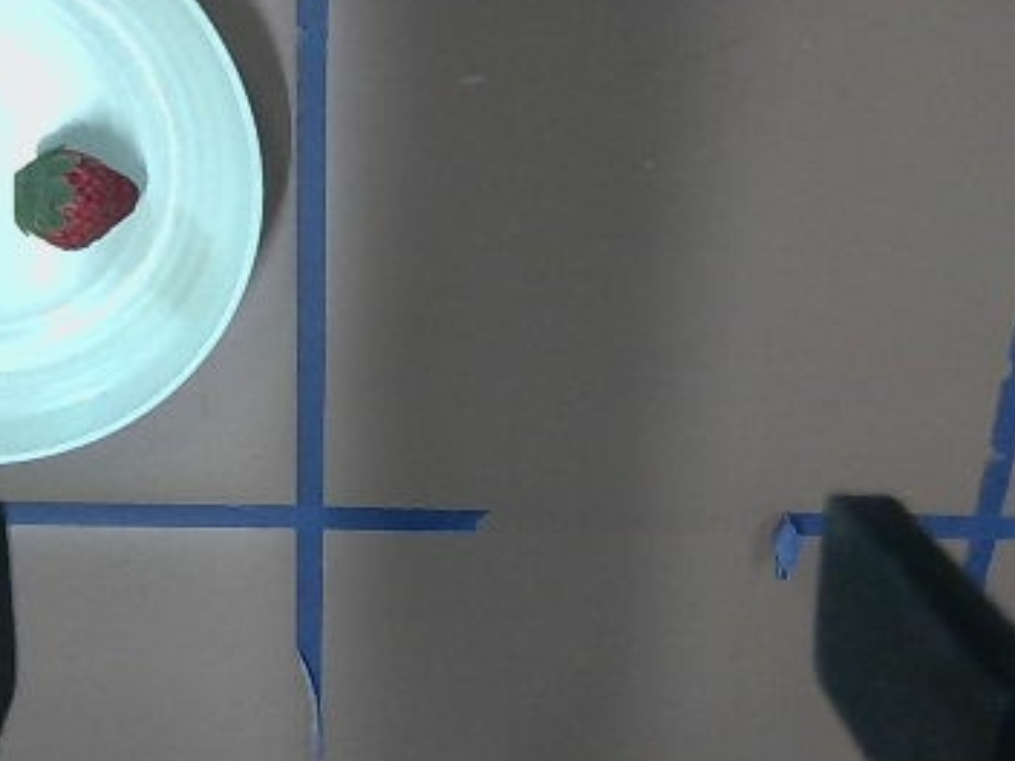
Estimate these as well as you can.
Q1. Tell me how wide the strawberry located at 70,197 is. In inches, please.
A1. 1.4 inches.

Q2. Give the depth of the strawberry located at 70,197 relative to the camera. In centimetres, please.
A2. 40.7 centimetres.

